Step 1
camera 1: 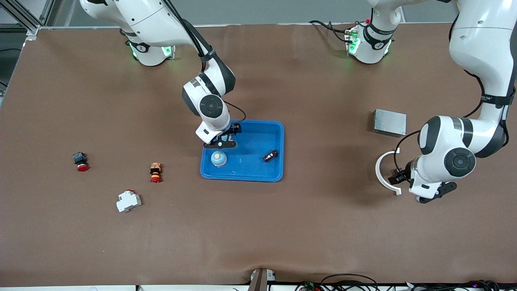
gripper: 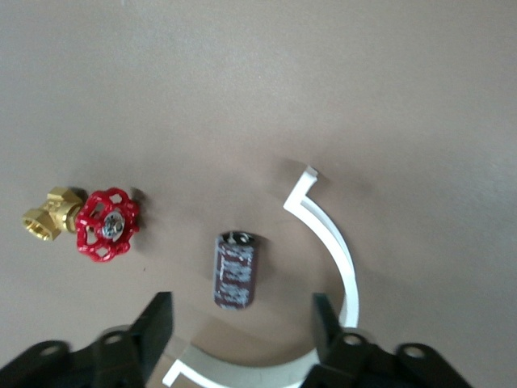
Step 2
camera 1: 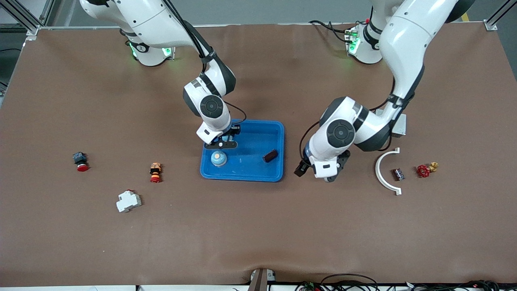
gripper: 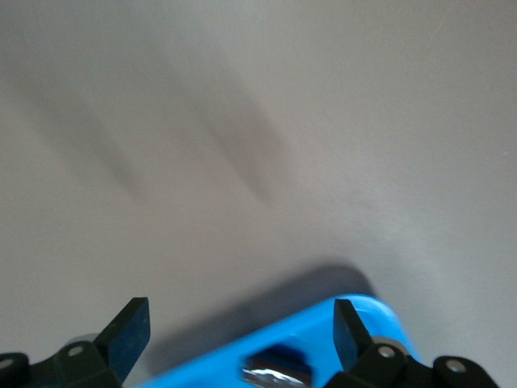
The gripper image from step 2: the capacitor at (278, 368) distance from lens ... 26cm.
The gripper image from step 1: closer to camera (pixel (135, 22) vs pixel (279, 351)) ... Pixel (135, 22).
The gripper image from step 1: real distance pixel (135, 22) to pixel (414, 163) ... 20cm.
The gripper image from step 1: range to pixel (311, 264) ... 22cm.
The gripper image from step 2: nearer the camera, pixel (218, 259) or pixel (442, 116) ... Pixel (442, 116).
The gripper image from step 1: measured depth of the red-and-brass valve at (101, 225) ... 20cm.
